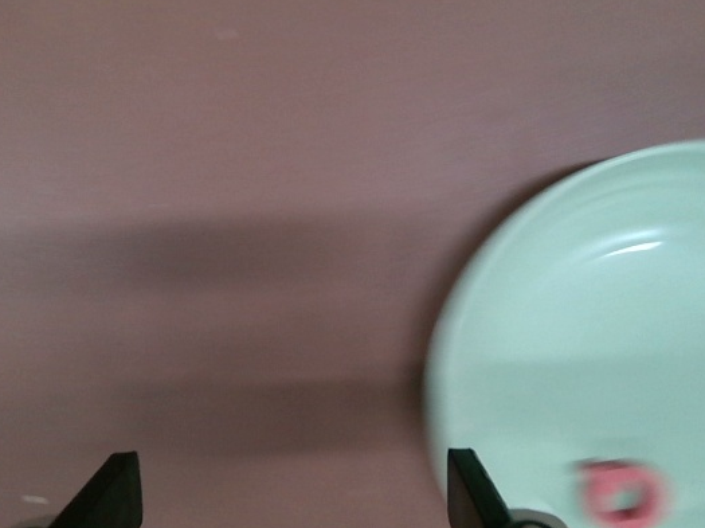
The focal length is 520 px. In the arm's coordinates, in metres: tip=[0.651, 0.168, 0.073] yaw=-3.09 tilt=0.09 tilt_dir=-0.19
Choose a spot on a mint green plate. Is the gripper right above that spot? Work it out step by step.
Mint green plate: at (595, 337)
Going straight down, the gripper lands at: (318, 383)
Offset right in the picture ≈ 0.121 m
Offset up in the picture ≈ 0.024 m
Picture right, in the arm's axes = (cos(yaw), sin(yaw)) = (cos(-3.09), sin(-3.09)) = (-0.999, -0.052)
Picture up, in the arm's axes = (-sin(yaw), cos(yaw)) = (0.052, -0.999)
Move = offset right × picture right + offset up × picture up = 0.121 × (-0.999, -0.052) + 0.024 × (0.052, -0.999) = (-0.120, -0.030) m
Target = tip + move = (0.651, 0.168) + (-0.120, -0.030) = (0.531, 0.138) m
Distance to move = √((-0.120)² + (-0.030)²) = 0.124 m
Lined up (within 0.02 m)? 0.124 ≥ 0.02, so no
